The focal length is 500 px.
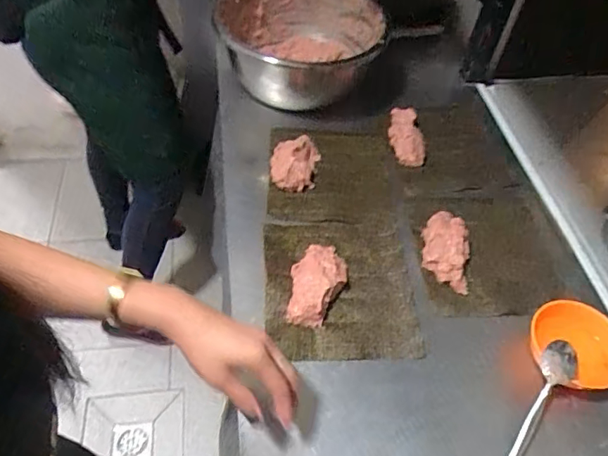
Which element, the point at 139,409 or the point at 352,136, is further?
the point at 139,409

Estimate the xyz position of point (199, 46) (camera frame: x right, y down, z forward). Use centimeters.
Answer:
(-27.1, -47.1, 129.6)

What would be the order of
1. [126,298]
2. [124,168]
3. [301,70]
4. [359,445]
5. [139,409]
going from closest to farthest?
[126,298] → [359,445] → [301,70] → [139,409] → [124,168]

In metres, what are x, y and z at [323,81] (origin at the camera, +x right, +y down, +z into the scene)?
(0.031, -0.234, 0.799)

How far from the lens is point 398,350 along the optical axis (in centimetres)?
59.9

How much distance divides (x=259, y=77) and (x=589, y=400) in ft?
2.21

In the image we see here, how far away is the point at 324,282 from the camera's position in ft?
2.02

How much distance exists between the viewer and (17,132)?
65.21 inches

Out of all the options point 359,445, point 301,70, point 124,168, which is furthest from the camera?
point 124,168

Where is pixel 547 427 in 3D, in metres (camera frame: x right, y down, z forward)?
(0.268, 0.220, 0.551)

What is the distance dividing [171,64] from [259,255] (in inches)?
29.61

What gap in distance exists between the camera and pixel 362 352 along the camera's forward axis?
23.41 inches

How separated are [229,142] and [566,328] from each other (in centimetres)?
59.7

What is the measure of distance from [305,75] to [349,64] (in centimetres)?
8.2

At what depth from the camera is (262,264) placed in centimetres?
67.5

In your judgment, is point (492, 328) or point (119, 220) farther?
point (119, 220)

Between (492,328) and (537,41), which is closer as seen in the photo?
(492,328)

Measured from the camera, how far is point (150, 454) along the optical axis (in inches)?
50.77

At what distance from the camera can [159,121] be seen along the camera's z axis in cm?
137.8

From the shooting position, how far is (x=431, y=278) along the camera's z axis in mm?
669

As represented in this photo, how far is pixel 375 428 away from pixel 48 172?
5.197 ft

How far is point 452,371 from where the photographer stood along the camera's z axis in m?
0.58

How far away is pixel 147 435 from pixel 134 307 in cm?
101.8
